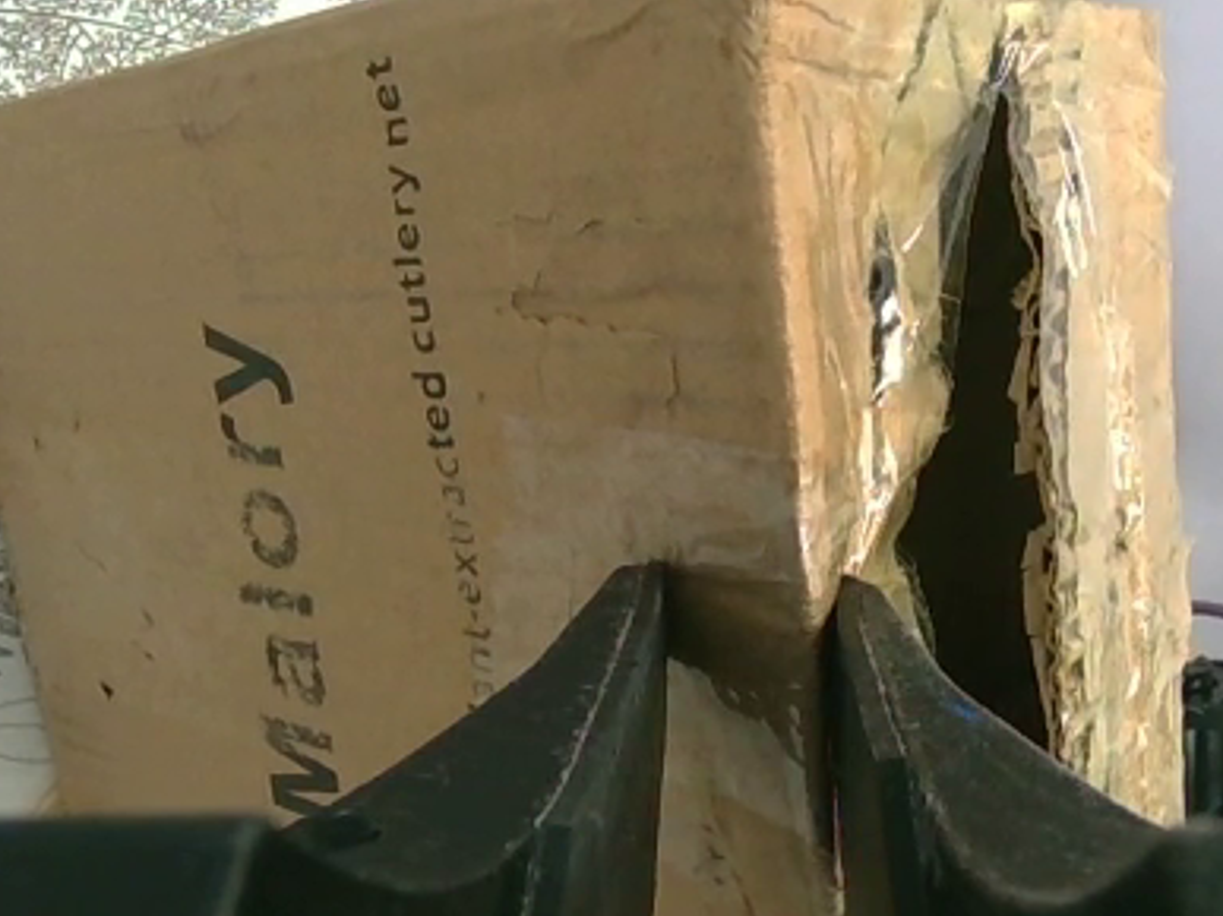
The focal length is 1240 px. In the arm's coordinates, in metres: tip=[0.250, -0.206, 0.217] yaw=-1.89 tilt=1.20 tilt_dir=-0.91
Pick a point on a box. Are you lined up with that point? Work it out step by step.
Box: pixel (734, 257)
Spot straight below the gripper: (123, 545)
Error right in the image ≈ -0.022 m (as if seen from straight overhead; perspective puts the point's pixel right of the landing spot)
Error up in the image ≈ 0.037 m
Image right, in the arm's axes = (cos(yaw), sin(yaw)) = (cos(-1.89), sin(-1.89)) = (-0.314, -0.949)
Image up, in the arm's axes = (-sin(yaw), cos(yaw)) = (0.949, -0.314)
Move = error right × image right + error up × image up = -0.022 × (-0.314, -0.949) + 0.037 × (0.949, -0.314) = (0.042, 0.009) m
Target = tip + move = (0.250, -0.206) + (0.042, 0.009) = (0.292, -0.197) m
Distance to move = √(0.042² + 0.009²) = 0.043 m
Lined up (within 0.02 m)? 0.043 ≥ 0.02, so no
